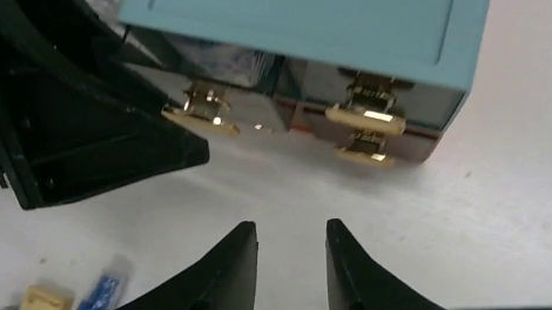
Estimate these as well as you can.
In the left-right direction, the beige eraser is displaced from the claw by 18.6 centimeters left.
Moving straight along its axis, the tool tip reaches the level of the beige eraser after 5.9 centimeters.
